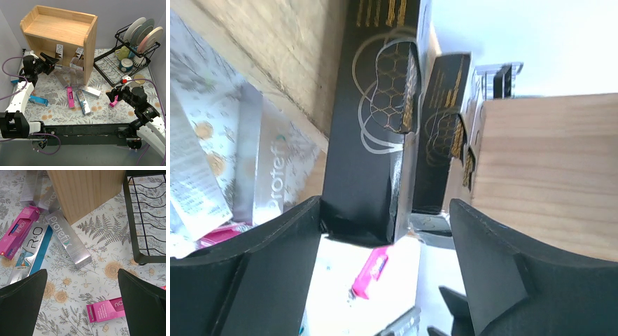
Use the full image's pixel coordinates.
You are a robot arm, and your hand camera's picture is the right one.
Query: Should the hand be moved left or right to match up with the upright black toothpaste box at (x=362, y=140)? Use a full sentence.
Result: Measured against the claw, the upright black toothpaste box at (x=362, y=140) lies left.
